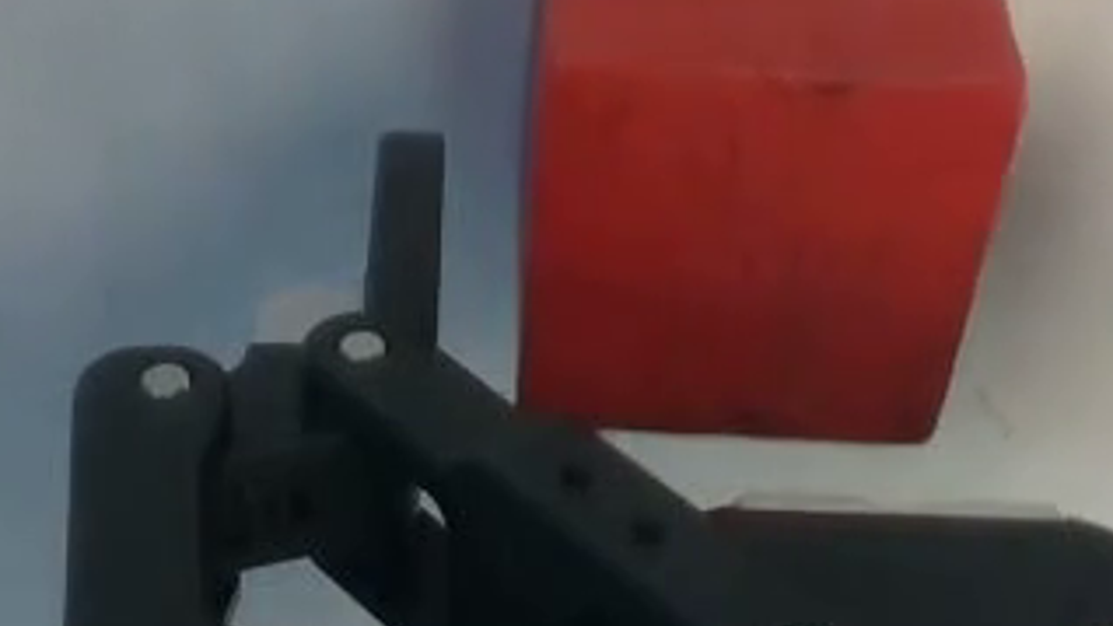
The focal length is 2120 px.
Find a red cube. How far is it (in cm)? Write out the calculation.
Position in the image: (775, 113)
Edge pixels: (534, 123), (1009, 154)
Apparent size = √((1009 - 534)² + (154 - 123)²) = 476 px
True size ≈ 4.9 cm
Depth = focal length · true size / apparent size = 2120 · 4.9 / 476 = 21.8 cm
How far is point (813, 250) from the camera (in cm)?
22.7
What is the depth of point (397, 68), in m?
0.271
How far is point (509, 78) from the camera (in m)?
0.272
